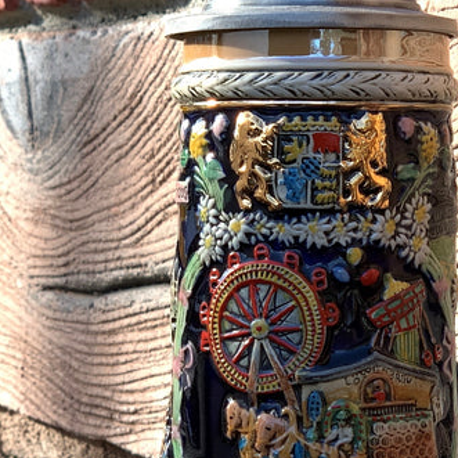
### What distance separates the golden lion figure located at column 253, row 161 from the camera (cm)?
74.2

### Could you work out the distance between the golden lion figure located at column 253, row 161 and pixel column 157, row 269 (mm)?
310

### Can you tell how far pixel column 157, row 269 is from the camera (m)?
1.045

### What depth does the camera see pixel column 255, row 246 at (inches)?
29.3

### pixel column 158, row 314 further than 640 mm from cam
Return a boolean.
True

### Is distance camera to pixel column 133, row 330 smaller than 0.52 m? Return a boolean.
False

